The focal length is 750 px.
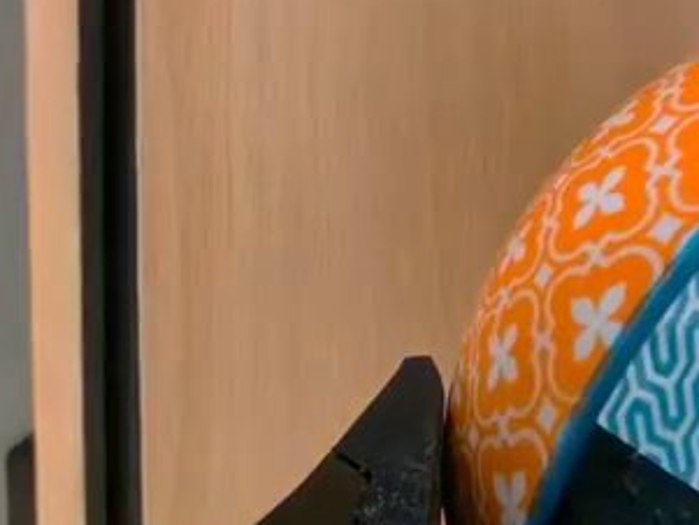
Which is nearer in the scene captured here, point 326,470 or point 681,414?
point 326,470

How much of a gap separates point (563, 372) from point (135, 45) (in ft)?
0.366

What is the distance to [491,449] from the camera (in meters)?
0.072

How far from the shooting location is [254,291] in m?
0.150

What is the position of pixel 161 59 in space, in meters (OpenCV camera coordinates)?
(-0.035, -0.038, 0.143)

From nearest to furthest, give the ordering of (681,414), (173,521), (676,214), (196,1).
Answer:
(676,214) < (681,414) < (196,1) < (173,521)

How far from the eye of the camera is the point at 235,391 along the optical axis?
15.5cm

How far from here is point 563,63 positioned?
0.427 feet

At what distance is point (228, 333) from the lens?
0.153 metres

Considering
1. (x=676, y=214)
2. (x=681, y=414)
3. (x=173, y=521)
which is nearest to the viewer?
(x=676, y=214)

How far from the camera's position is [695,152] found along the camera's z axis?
6.4cm

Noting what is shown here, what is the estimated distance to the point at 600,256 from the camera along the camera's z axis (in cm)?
6.5

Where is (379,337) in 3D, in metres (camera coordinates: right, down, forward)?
(0.006, 0.015, 0.147)

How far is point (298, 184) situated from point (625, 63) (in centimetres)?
6.3

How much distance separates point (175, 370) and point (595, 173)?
0.108 m

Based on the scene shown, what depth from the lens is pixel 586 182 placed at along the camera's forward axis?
0.073m

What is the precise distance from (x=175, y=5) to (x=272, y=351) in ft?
0.224

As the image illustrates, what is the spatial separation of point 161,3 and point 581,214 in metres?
0.100

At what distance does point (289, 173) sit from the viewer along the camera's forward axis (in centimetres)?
14.4

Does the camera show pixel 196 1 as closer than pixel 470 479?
No

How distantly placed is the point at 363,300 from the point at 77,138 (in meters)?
0.073

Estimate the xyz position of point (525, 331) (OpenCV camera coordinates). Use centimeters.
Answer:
(1.7, 0.7, 7.0)
